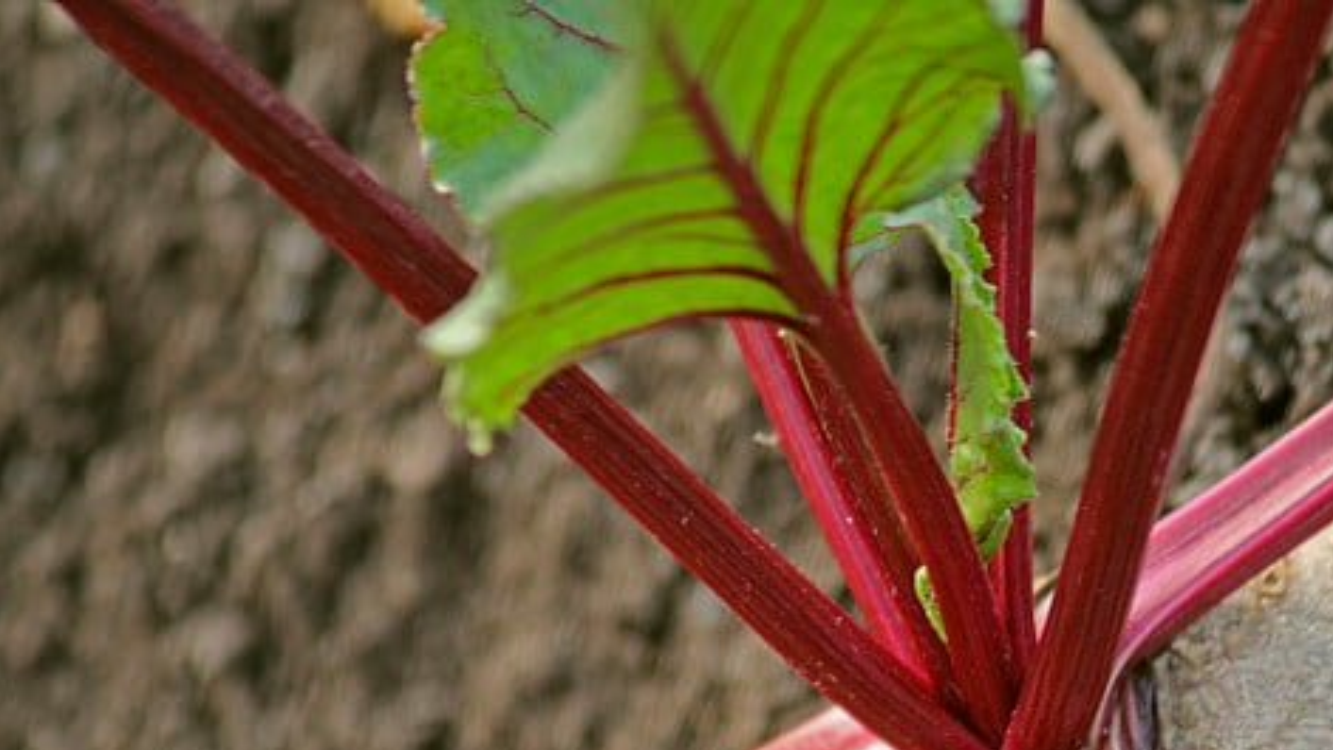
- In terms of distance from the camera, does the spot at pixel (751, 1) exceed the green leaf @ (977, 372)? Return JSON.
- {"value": false}
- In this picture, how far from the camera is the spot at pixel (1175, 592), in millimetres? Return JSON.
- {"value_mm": 380}
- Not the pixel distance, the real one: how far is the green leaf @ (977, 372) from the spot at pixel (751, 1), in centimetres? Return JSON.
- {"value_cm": 6.5}
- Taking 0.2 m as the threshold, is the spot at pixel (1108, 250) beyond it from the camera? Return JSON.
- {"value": true}
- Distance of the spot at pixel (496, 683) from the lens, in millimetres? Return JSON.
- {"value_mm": 522}
